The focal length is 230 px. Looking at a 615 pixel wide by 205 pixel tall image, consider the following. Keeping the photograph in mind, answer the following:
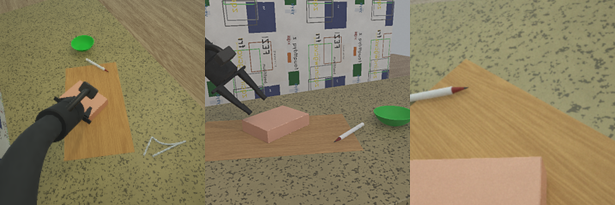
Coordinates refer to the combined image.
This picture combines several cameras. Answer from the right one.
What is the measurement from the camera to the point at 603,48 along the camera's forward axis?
10.58 inches

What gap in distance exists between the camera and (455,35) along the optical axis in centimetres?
38.0

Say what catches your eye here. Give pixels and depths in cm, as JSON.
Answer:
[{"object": "pen", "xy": [425, 95], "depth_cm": 28.7}]

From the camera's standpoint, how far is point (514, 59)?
299mm

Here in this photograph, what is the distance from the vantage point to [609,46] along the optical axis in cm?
26.8

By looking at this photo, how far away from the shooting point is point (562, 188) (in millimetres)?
176

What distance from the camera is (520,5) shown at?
1.242 ft

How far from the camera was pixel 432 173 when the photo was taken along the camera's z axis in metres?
0.18
